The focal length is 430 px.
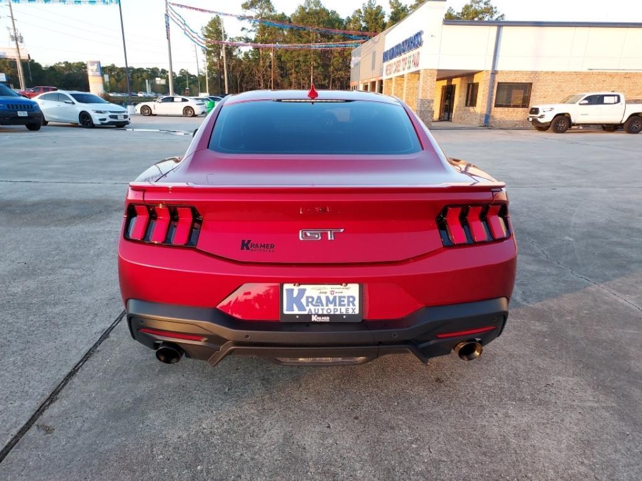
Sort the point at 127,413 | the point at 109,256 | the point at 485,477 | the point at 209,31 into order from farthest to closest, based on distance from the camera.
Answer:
the point at 209,31 > the point at 109,256 > the point at 127,413 > the point at 485,477

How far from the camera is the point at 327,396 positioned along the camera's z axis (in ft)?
7.63

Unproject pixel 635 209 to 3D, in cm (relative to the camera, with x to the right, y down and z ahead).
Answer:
(458, -46, 625)

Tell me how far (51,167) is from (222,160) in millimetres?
8401

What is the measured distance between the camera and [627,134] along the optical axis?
20.5m

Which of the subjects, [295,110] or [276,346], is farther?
[295,110]

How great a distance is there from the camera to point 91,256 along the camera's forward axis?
13.8 ft

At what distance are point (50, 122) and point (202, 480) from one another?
24319 millimetres

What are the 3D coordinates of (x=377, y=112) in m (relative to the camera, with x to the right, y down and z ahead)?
(0.39, -0.88, 2.95)

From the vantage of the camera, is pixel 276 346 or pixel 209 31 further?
pixel 209 31

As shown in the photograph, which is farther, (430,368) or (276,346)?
(430,368)

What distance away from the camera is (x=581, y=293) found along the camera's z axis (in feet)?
11.8

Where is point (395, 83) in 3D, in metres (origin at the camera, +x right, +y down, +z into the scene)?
(5.61, -11.85, 32.41)

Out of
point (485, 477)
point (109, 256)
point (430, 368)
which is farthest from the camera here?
point (109, 256)

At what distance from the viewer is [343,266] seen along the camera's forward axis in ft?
6.08

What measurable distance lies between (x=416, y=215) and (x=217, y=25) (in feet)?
287

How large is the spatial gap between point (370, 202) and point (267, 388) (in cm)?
123

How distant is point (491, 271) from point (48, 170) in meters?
9.21

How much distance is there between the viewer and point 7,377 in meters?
2.40

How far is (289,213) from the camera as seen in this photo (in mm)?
1823

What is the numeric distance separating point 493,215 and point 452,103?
3236 centimetres

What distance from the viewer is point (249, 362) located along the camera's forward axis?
8.54 ft

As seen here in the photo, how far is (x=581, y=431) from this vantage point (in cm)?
208
